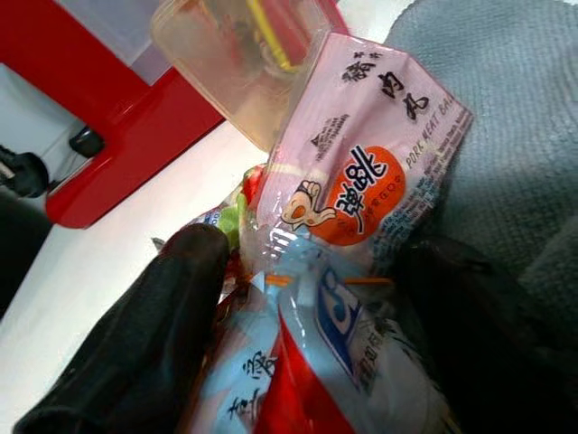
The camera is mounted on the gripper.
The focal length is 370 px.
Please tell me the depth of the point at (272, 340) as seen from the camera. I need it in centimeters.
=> About 6.4 centimeters from the camera.
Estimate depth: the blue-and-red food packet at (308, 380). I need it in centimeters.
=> Around 5.8 centimeters.
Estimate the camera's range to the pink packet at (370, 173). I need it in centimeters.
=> The pink packet at (370, 173) sits about 8.9 centimeters away.
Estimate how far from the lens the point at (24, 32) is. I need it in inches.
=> Roughly 8.4 inches.
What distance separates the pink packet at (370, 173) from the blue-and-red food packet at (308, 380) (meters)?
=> ~0.051 meters
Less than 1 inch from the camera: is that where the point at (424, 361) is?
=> No.
